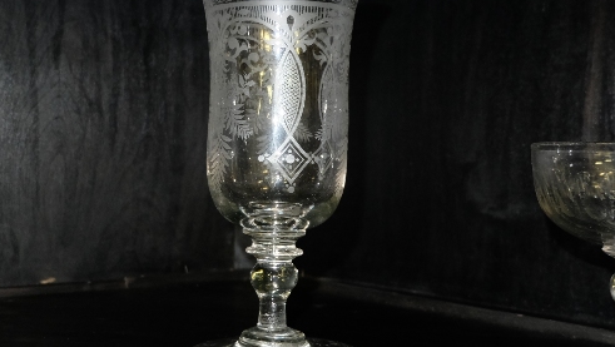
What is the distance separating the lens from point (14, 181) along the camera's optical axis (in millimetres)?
1070

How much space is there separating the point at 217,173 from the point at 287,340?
0.15m

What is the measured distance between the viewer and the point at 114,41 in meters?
1.14

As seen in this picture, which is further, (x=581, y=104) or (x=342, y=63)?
(x=581, y=104)

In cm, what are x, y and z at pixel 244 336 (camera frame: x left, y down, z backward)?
(5, 14, -77)

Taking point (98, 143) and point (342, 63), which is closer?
point (342, 63)

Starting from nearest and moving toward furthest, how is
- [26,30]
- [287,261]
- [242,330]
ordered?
[287,261] → [242,330] → [26,30]

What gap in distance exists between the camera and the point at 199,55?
3.95ft

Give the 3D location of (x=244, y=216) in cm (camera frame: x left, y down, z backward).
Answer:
(5, 3, -74)

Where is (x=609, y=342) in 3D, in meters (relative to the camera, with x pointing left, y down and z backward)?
(-0.28, 0.16, -0.87)

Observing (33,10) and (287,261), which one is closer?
(287,261)

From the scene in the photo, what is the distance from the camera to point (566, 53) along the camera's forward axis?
0.93 meters

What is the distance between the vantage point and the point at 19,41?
1.07 metres

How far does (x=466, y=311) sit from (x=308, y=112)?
14.8 inches

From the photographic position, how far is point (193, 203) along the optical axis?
121 cm

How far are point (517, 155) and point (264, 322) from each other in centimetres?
36

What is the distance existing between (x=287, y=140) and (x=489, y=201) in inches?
14.2

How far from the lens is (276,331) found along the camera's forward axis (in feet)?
2.48

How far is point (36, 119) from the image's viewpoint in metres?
1.08

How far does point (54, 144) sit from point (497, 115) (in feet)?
1.70

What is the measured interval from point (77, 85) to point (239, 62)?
448 mm

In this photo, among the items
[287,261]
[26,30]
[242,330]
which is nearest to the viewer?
[287,261]

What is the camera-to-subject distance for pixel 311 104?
723mm
